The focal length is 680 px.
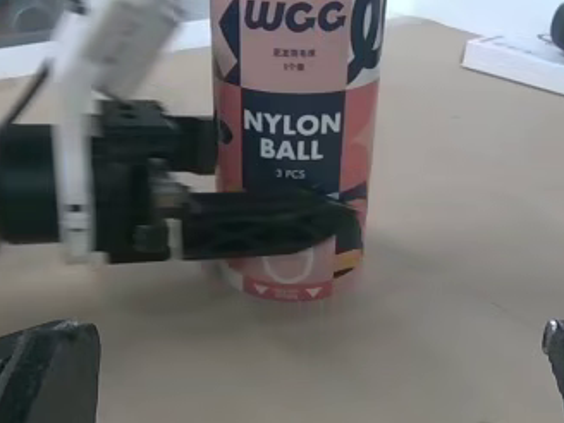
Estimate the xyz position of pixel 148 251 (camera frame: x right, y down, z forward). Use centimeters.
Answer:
(-5.2, 1.6, 26.1)

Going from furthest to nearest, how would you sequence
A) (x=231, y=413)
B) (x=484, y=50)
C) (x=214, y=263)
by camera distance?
(x=484, y=50), (x=214, y=263), (x=231, y=413)

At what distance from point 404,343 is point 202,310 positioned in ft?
0.287

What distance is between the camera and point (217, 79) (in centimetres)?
27.8

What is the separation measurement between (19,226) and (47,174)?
0.90 inches

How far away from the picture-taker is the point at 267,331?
10.86 inches

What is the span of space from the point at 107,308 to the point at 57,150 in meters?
0.073

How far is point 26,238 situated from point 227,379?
0.096 metres

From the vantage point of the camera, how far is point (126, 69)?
0.829ft

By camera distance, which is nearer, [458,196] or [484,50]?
[458,196]

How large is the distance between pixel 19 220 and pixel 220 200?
7.8cm

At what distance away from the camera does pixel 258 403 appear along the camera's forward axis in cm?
23.6

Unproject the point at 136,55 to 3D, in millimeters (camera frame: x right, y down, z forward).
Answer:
(-54, -57, 252)

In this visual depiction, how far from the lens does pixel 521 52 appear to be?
0.628 metres

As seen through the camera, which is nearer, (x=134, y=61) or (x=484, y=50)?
(x=134, y=61)

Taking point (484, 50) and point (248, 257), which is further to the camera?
point (484, 50)

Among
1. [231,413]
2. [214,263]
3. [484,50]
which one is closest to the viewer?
[231,413]

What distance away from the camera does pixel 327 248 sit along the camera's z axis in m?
0.290

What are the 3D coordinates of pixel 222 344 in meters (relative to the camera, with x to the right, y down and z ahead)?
(-0.024, 0.054, 0.266)

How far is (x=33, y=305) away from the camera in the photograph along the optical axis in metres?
0.285

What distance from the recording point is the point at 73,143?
243mm

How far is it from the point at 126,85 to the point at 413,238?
0.169 m

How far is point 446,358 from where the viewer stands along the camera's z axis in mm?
263
